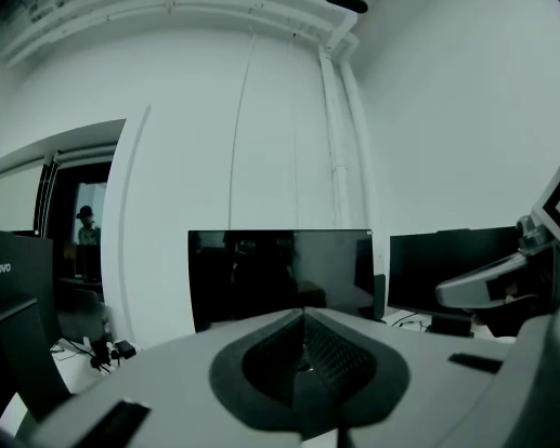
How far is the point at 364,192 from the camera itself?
861mm

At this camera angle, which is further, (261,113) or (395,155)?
(395,155)

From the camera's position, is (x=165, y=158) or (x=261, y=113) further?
(x=261, y=113)

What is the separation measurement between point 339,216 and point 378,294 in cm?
43.0

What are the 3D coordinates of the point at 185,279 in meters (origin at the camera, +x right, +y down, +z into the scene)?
(-0.379, 0.217, 0.594)

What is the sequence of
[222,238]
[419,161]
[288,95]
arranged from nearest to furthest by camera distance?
[222,238]
[419,161]
[288,95]

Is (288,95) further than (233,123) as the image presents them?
Yes

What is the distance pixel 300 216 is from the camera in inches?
30.12

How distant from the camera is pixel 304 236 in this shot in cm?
50.6

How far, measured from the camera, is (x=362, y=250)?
1.785 feet

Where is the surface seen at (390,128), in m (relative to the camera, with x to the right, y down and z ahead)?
(0.756, -0.694, 0.902)

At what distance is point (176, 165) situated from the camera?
63.9 cm

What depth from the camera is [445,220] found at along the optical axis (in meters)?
0.584

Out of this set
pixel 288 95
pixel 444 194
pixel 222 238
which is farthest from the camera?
pixel 288 95

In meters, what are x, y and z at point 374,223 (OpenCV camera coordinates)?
(0.510, -0.006, 0.795)

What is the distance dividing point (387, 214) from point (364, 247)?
1.810 ft

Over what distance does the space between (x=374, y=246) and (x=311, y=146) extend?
642mm

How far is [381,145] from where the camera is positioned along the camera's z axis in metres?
0.978

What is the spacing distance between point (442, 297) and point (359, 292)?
46.7cm

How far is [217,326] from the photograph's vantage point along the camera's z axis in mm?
409

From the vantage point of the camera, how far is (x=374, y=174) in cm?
83.7

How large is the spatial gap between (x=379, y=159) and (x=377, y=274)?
77.9cm

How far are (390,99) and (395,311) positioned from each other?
1.460 m
